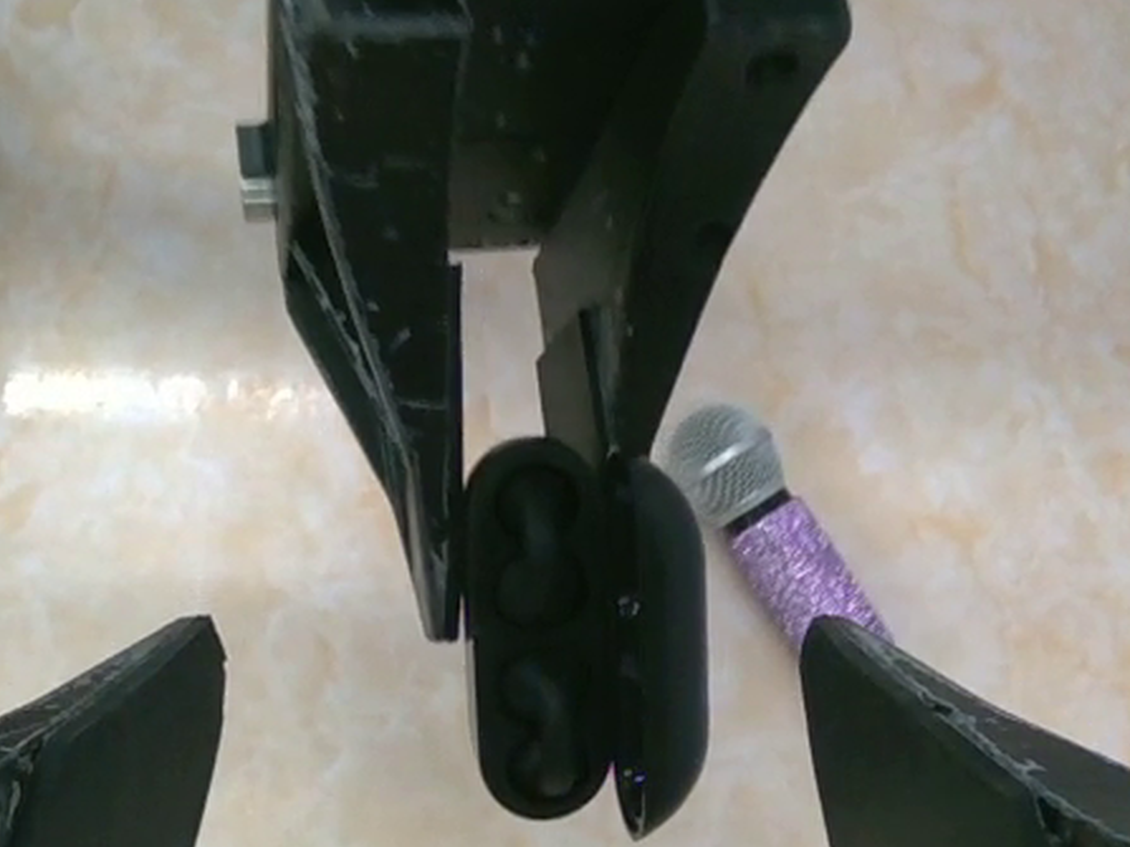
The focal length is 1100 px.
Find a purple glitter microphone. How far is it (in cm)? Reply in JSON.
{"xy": [724, 458], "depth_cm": 48.5}
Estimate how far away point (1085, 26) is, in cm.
67.8
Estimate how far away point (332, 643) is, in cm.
47.6
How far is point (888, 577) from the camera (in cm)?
53.7
